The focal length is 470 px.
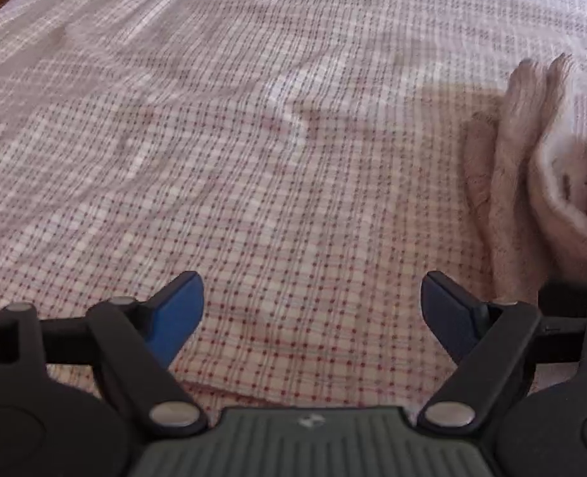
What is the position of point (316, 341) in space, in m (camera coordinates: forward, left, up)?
(0.212, -0.010, -0.047)

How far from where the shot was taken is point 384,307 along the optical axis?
0.737 ft

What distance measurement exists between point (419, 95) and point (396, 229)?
0.435ft

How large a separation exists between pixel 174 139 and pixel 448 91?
0.672ft

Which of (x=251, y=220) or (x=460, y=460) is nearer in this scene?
(x=460, y=460)

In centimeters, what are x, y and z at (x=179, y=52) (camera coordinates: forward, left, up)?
(37.8, 10.0, 15.8)

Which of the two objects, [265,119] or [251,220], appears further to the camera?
[265,119]

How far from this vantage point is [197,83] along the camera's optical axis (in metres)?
0.347

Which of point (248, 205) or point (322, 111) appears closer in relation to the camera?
point (248, 205)

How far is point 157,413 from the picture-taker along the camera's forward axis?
0.066 meters

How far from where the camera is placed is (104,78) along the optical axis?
355 millimetres

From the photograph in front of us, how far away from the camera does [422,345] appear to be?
210 millimetres

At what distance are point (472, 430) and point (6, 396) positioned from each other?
70 mm

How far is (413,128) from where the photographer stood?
304mm

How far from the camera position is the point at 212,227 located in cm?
26.1

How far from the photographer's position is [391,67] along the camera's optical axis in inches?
13.91

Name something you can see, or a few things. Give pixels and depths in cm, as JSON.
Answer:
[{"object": "bed", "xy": [305, 40], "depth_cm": 38.2}]

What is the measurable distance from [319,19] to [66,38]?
10.01 inches
